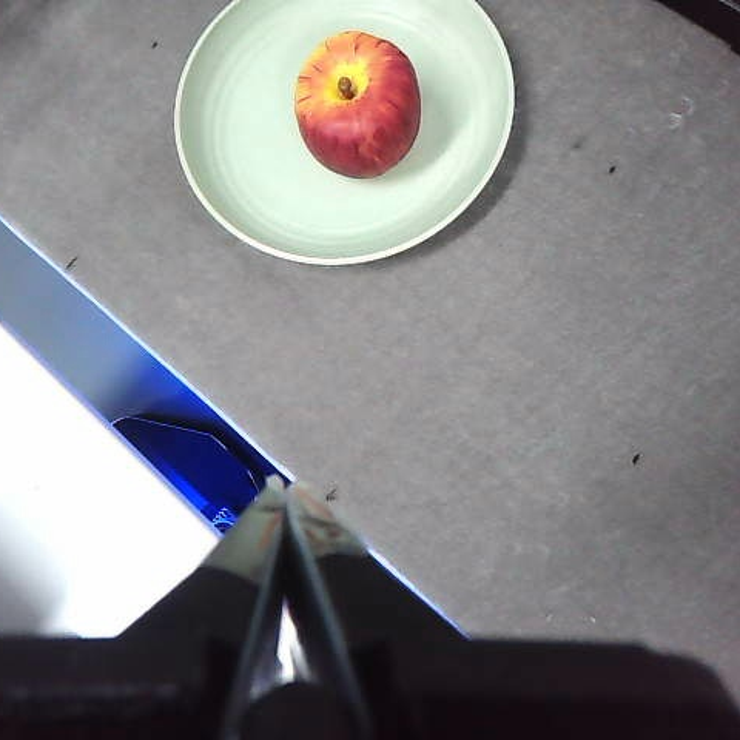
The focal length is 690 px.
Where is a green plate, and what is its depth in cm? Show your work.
Position in the image: (252, 170)
Edges: (176, 131), (509, 131)
Apparent size = 509 - 176 = 333 px
True size: about 20.0 cm
Depth = focal length * true size / apparent size = 690 * 20.0 / 333 = 41.4 cm
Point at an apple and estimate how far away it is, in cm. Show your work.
Position in the image: (358, 100)
Edges: (295, 104), (420, 104)
Apparent size = 420 - 295 = 125 px
True size: about 6.7 cm
Depth = focal length * true size / apparent size = 690 * 6.7 / 125 = 37.0 cm
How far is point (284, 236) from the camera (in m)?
0.419
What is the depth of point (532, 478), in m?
0.374
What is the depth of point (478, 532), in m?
0.372
